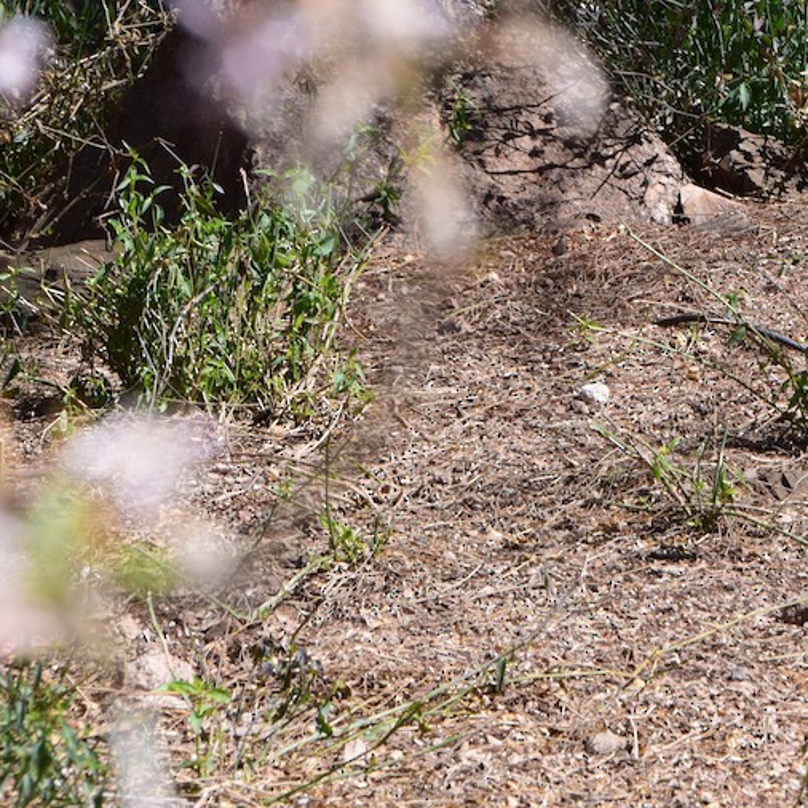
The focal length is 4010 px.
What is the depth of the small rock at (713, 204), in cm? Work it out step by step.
Edge pixels: (677, 197), (749, 224)
True span: about 23.0 cm
Apparent span = sqrt((749 - 677)^2 + (224 - 197)^2) = 77 px
Distance = focal length * true span / apparent span = 4010 * 23.0 / 77 = 1197.8 cm
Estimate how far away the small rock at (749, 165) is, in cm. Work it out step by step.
Edge pixels: (709, 156), (791, 156)
True span: about 25.7 cm
Apparent span = 791 - 709 = 82 px
Distance = focal length * true span / apparent span = 4010 * 25.7 / 82 = 1256.8 cm
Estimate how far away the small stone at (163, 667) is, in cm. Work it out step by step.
Edge pixels: (125, 665), (194, 676)
True span: about 11.8 cm
Apparent span = sqrt((194 - 125)^2 + (676 - 665)^2) = 70 px
Distance = focal length * true span / apparent span = 4010 * 11.8 / 70 = 676.0 cm
